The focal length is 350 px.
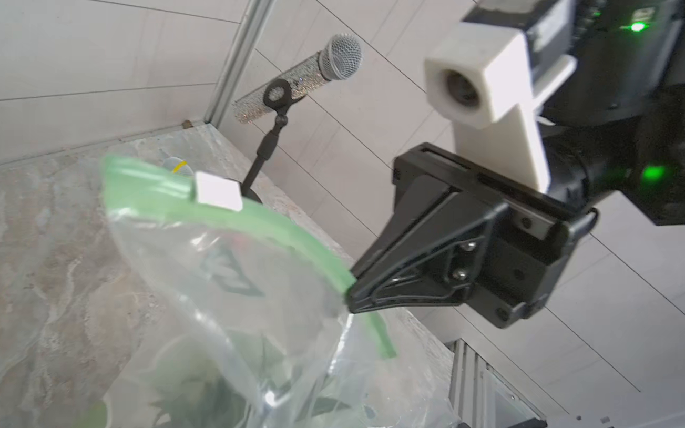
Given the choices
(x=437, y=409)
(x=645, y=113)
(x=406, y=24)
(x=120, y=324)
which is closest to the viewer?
(x=645, y=113)

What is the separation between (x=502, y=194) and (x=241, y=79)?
26.86 inches

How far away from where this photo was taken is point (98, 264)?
382mm

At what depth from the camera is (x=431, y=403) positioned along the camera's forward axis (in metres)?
0.589

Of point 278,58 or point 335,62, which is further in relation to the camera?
point 278,58

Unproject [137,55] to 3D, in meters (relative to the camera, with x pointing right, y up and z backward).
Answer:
(-0.313, 0.225, -0.511)

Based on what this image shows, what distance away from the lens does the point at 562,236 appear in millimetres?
212

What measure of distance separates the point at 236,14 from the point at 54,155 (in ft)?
1.293

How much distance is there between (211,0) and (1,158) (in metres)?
0.386

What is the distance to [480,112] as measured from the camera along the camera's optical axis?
6.87 inches

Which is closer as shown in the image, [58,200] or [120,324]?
[120,324]

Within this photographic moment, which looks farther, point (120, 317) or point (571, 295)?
point (571, 295)

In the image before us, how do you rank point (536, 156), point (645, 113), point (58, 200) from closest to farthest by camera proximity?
point (536, 156) → point (645, 113) → point (58, 200)

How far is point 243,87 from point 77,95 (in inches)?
14.56

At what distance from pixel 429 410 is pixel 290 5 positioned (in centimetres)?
72.2

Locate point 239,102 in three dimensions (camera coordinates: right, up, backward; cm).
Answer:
(-17.3, 17.0, -57.7)

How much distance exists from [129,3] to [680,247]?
0.887 metres

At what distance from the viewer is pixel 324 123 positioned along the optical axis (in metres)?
0.756

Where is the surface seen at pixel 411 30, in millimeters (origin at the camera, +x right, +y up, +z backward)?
(109, 290, -671)

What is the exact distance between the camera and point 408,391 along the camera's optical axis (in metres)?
0.569

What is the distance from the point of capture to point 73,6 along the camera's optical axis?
38.5 centimetres

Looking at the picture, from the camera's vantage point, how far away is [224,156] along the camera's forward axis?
70.6 cm

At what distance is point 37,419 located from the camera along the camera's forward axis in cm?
25.0
